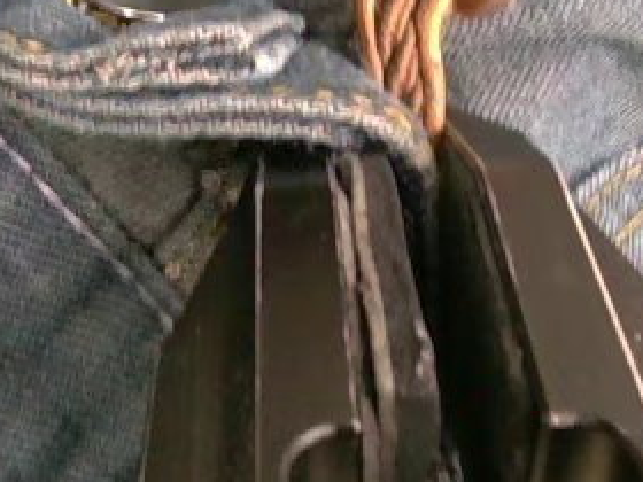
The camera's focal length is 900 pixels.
Input: Is the spot at x=577, y=44 nearer than 16cm to the camera or not?
Output: yes
Input: Quick one: depth of the spot at x=527, y=333?
Output: 6.3cm
Input: How far is it from the spot at x=198, y=53 over to the spot at x=508, y=56?
Output: 4.6cm
